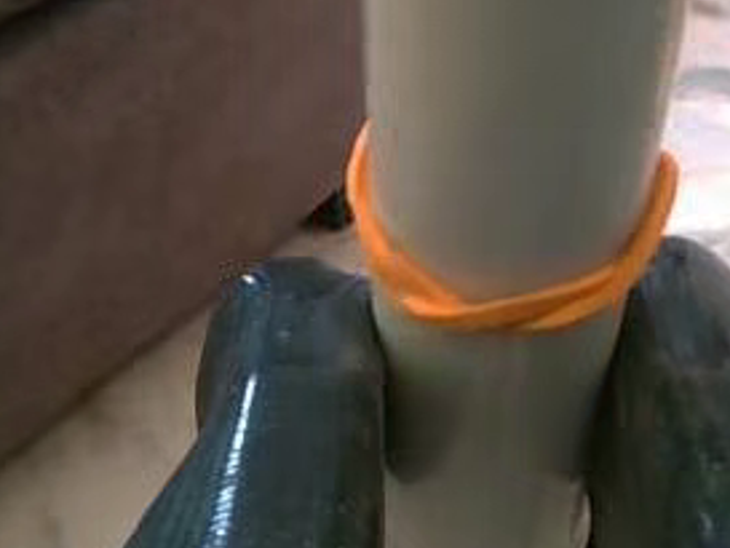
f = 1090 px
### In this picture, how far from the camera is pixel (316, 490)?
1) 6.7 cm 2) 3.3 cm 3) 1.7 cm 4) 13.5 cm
1

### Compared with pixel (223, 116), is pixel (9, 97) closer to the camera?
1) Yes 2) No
1

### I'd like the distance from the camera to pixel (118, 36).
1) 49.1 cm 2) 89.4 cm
2

